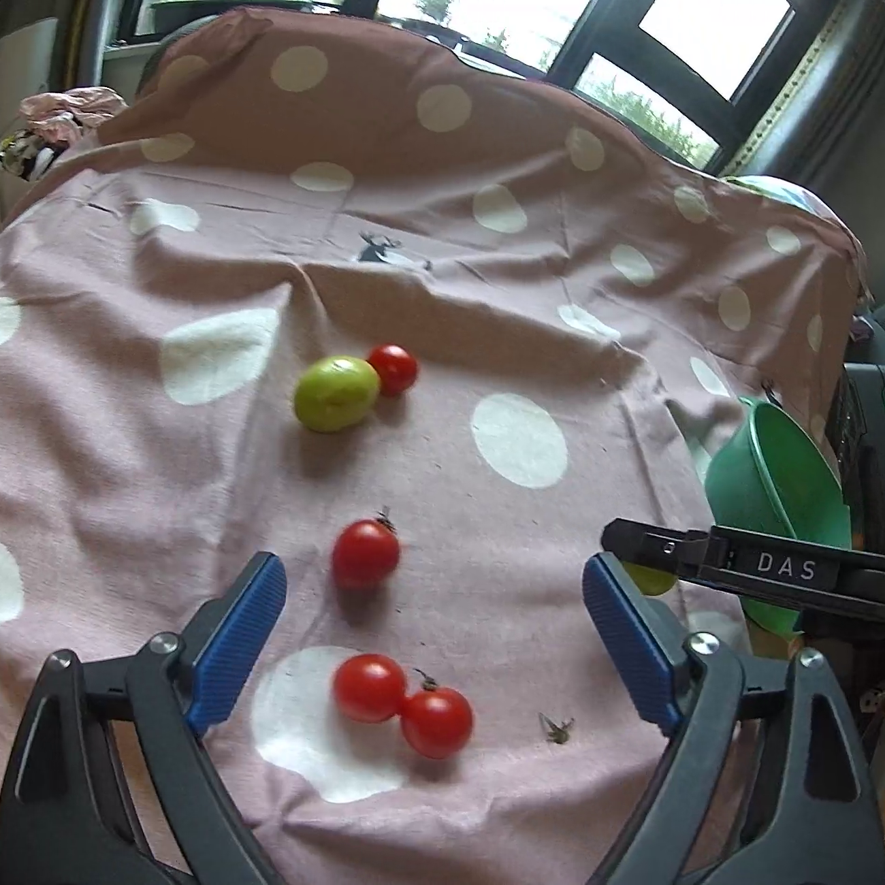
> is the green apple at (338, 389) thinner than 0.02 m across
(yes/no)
no
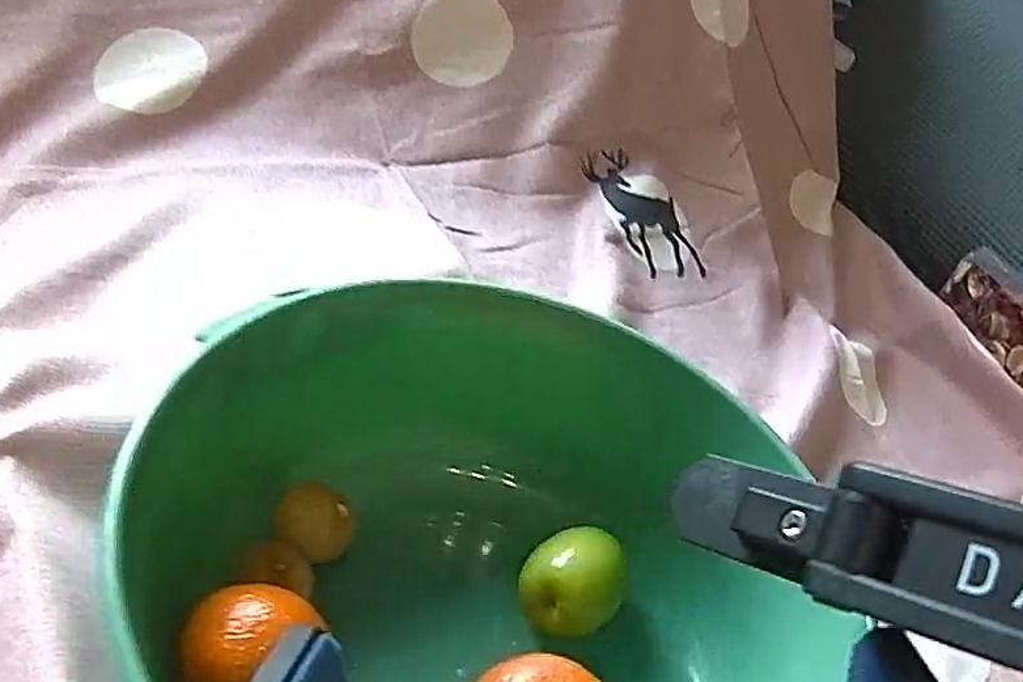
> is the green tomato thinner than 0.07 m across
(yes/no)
yes
